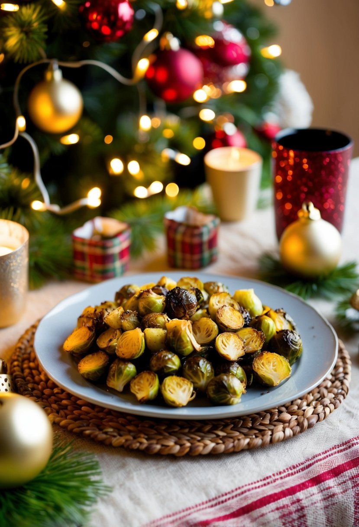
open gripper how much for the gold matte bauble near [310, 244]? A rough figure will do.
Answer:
Something like 67 mm.
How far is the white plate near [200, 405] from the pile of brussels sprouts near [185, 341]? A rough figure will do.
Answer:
It comes to 57 mm.
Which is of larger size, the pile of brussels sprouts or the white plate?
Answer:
The white plate.
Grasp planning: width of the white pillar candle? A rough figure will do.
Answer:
Somewhere near 66 mm.
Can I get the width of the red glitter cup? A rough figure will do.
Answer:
Best guess: 85 mm.
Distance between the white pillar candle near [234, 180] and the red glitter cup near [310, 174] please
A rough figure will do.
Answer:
They're about 144 mm apart.
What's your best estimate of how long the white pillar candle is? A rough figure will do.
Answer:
Roughly 95 mm.
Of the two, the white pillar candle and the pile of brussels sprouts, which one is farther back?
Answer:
The white pillar candle is deeper.
